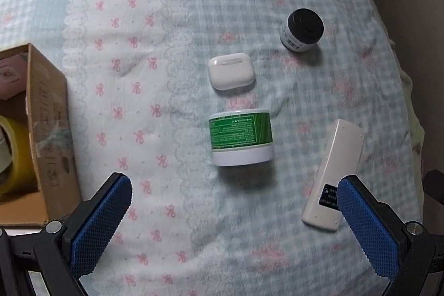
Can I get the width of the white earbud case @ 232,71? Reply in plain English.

The estimated width of the white earbud case @ 232,71 is 6.2 cm.

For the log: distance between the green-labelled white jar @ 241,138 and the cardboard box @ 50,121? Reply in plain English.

The estimated distance from the cardboard box @ 50,121 to the green-labelled white jar @ 241,138 is 21.0 cm.

